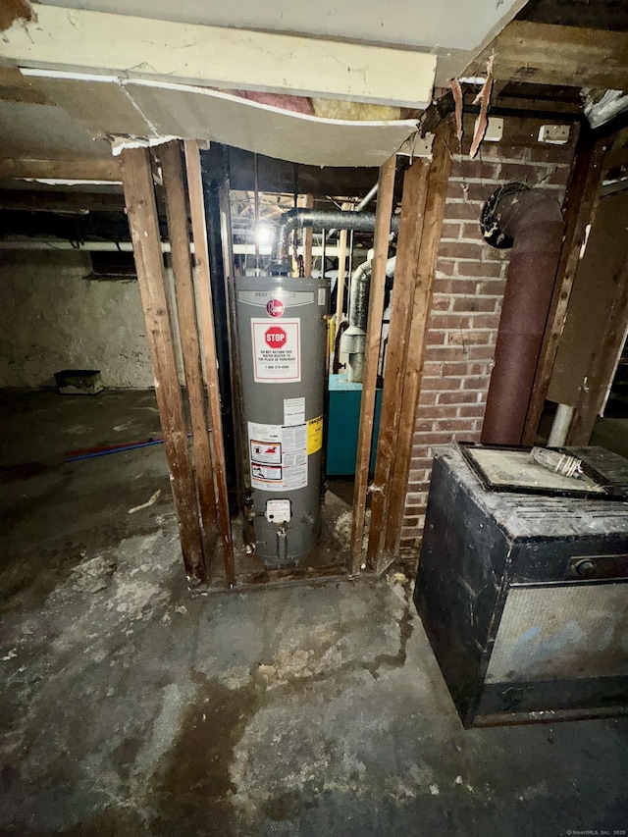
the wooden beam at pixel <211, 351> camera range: 74.3 inches
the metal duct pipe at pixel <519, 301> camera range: 73.9 inches
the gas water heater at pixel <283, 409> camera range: 87.8 inches
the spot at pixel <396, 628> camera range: 85.5 inches
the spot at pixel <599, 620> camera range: 61.8 inches
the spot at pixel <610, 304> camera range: 85.5 inches
